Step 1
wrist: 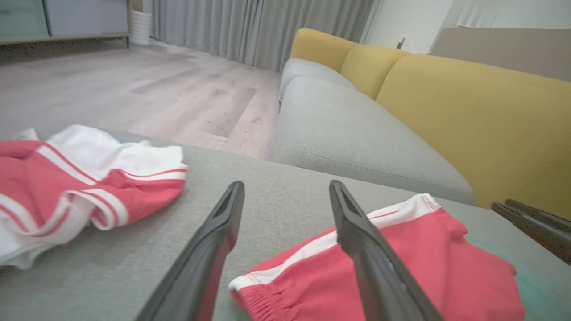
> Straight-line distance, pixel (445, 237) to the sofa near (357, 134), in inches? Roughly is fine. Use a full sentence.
The sofa near (357, 134) lies at a distance from pixel (445, 237) of about 17 inches.
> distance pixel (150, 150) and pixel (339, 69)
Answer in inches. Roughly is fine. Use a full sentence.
The actual distance between pixel (150, 150) and pixel (339, 69) is close to 104 inches.
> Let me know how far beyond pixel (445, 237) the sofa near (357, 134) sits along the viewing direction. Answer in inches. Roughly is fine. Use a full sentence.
Subtracting the depth of pixel (445, 237) from that of the sofa near (357, 134) gives 15 inches.
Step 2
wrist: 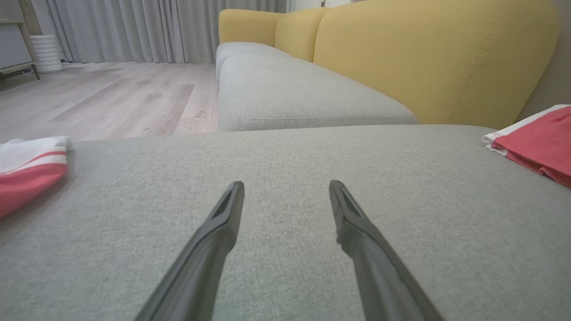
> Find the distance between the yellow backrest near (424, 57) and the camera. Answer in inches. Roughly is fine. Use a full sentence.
Looking through the camera, the yellow backrest near (424, 57) is about 25 inches away.
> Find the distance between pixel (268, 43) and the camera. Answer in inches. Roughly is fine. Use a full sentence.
Seen from the camera, pixel (268, 43) lies at a depth of 96 inches.
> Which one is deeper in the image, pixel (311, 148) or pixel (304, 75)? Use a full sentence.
Between pixel (304, 75) and pixel (311, 148), the greater distance from the camera belongs to pixel (304, 75).
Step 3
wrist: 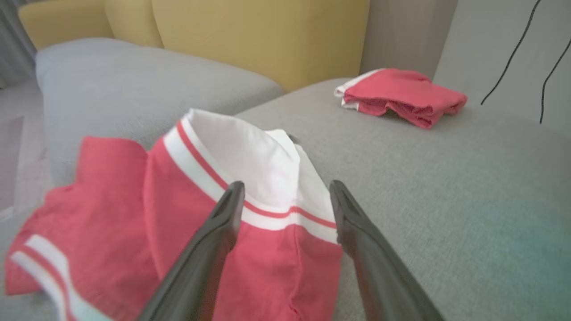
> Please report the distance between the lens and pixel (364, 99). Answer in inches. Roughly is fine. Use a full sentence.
Relative to the camera, pixel (364, 99) sits at a depth of 13 inches.
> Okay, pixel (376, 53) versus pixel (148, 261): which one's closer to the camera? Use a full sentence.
Of the two, pixel (376, 53) and pixel (148, 261), the one nearest the camera is pixel (148, 261).
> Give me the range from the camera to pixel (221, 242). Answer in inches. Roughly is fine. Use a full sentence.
The depth at pixel (221, 242) is 3 inches.
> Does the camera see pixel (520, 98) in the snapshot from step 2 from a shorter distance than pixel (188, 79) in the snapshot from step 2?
Yes
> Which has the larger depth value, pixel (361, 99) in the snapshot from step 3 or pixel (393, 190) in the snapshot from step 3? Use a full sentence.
Between pixel (361, 99) in the snapshot from step 3 and pixel (393, 190) in the snapshot from step 3, the object deeper in the scene is pixel (361, 99) in the snapshot from step 3.
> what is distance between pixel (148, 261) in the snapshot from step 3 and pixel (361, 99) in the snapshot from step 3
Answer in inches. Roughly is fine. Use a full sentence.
In the real scene, pixel (148, 261) in the snapshot from step 3 and pixel (361, 99) in the snapshot from step 3 are separated by 13 inches, point to point.
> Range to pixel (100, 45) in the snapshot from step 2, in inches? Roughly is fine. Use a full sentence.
Relative to the camera, pixel (100, 45) in the snapshot from step 2 sits at a depth of 109 inches.
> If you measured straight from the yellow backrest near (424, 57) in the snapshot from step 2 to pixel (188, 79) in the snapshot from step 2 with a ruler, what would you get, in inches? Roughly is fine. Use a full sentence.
The yellow backrest near (424, 57) in the snapshot from step 2 and pixel (188, 79) in the snapshot from step 2 are 88 inches apart.
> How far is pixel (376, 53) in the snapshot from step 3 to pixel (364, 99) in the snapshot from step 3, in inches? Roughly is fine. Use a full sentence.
The distance separating pixel (376, 53) in the snapshot from step 3 and pixel (364, 99) in the snapshot from step 3 is roughly 21 inches.
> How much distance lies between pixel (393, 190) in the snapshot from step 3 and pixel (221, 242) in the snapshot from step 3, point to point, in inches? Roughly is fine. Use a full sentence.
The distance from pixel (393, 190) in the snapshot from step 3 to pixel (221, 242) in the snapshot from step 3 is 7 inches.
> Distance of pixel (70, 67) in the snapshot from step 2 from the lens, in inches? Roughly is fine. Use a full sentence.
The photo places pixel (70, 67) in the snapshot from step 2 at a depth of 97 inches.
